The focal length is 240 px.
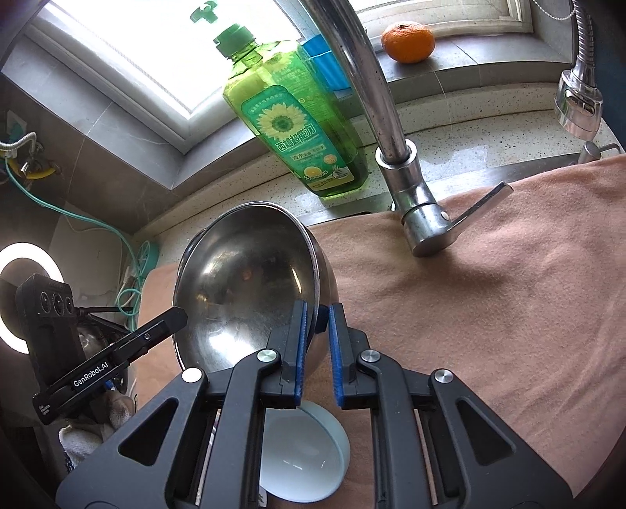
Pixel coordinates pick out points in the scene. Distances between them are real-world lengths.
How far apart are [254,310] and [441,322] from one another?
0.498 feet

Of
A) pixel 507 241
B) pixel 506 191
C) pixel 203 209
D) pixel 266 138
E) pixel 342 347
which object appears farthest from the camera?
pixel 203 209

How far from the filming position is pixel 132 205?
1.551ft

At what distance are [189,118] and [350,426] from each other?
0.571 metres

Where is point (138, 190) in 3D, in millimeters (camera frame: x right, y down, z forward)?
(-390, -129, 421)

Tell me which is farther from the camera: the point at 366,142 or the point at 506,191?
the point at 366,142

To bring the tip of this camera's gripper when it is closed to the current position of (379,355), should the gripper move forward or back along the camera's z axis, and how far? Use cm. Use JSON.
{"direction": "back", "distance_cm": 5.2}

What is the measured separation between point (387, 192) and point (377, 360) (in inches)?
9.61

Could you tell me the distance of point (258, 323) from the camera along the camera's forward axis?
17.2 centimetres

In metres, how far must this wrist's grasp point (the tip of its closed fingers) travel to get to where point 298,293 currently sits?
0.035

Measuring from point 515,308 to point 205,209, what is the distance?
1.786 ft

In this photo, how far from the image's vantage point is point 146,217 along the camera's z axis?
52.8 cm

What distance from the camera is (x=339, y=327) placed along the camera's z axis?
3.80 inches

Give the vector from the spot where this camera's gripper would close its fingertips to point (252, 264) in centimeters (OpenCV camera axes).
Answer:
(-5.1, -2.4, 5.7)

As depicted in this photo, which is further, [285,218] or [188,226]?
[188,226]

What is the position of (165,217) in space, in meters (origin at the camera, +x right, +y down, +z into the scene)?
(-0.366, -0.075, 0.510)

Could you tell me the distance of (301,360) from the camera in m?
0.078

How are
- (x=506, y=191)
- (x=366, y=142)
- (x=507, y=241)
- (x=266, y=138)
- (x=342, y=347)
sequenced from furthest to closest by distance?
(x=366, y=142) → (x=266, y=138) → (x=507, y=241) → (x=506, y=191) → (x=342, y=347)

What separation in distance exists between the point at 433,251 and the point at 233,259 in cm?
16.9

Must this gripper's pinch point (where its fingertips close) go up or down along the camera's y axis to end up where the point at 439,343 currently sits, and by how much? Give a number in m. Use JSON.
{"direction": "down", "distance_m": 0.042}

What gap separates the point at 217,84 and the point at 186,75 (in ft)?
0.228

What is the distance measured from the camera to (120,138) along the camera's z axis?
32.5cm

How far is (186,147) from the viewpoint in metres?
0.463

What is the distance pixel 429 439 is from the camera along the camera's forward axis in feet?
0.169

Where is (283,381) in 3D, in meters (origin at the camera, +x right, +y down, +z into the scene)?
(-0.010, 0.043, 0.070)

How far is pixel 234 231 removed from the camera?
0.189 m

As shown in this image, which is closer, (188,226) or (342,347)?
(342,347)
